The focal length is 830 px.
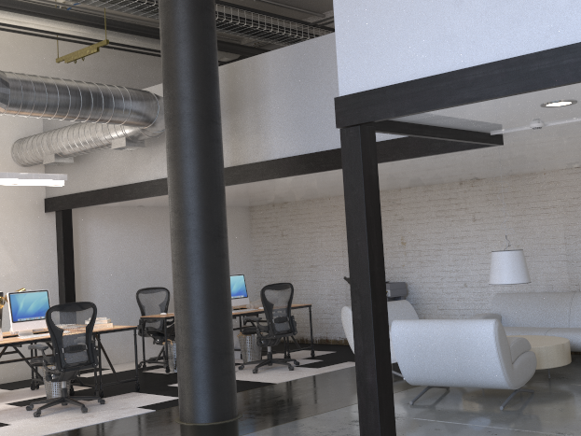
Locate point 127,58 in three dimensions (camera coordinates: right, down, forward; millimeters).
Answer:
(-2475, -2419, 12450)

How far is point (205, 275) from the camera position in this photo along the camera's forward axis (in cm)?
736

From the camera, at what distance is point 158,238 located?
12.6 meters

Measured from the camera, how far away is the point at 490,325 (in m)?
7.05

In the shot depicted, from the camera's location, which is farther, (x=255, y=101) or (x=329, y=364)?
(x=329, y=364)

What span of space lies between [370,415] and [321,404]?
2919 mm

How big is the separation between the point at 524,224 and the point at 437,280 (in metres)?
1.53

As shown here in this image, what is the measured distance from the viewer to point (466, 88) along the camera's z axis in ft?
14.9

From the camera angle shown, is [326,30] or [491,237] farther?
[326,30]

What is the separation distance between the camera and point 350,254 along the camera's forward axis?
5.11 meters

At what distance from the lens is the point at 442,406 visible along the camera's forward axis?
293 inches

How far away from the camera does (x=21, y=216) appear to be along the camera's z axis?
11.0m

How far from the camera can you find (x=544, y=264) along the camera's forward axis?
1053cm

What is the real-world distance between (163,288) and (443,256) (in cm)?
400

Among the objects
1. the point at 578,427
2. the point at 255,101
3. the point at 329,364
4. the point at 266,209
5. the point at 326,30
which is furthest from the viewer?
the point at 266,209

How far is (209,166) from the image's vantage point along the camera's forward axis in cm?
744

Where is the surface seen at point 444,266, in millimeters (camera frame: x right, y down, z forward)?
(2133, 671, 11519)

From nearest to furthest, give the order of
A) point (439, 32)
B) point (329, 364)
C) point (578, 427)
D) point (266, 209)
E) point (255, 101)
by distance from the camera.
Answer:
1. point (439, 32)
2. point (578, 427)
3. point (255, 101)
4. point (329, 364)
5. point (266, 209)

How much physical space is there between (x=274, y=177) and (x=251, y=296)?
598 centimetres

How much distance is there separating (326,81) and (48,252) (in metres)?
5.28

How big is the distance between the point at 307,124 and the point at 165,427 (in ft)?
10.2

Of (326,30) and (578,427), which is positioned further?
(326,30)

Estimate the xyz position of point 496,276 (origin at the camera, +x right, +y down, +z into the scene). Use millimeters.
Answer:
(2142, 609, 8648)
